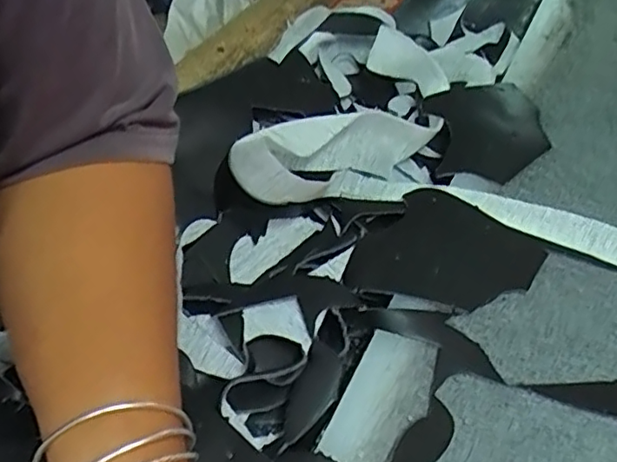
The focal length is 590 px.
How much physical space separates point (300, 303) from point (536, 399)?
0.144 m

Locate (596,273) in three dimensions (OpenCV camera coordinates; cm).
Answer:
(19.3, 2.8, 39.4)

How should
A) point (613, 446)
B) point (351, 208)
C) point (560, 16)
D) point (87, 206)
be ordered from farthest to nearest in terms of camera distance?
point (560, 16)
point (351, 208)
point (613, 446)
point (87, 206)

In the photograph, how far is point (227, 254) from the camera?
397 millimetres

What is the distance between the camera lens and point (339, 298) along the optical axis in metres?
0.367

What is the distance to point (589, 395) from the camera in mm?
333

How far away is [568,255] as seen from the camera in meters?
0.400

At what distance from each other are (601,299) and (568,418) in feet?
0.315

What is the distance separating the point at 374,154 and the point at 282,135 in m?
0.080

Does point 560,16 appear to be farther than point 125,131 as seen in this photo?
Yes

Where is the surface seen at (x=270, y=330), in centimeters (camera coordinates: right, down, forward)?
(-2.2, 5.8, 34.5)

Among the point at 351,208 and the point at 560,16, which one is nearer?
the point at 351,208

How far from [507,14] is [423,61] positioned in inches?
7.08

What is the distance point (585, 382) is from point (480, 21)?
441mm

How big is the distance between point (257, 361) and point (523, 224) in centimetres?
20.7

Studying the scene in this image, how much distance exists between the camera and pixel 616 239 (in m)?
0.400

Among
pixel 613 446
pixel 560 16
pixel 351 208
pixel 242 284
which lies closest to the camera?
pixel 613 446

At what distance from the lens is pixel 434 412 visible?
31.9cm

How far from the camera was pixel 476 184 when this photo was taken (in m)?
0.434

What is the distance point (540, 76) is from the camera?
52.5 cm

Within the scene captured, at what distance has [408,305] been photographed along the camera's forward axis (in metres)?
0.356

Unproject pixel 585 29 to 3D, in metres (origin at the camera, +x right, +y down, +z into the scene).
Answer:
(0.267, -0.195, 0.567)

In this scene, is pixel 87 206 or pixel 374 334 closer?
pixel 87 206
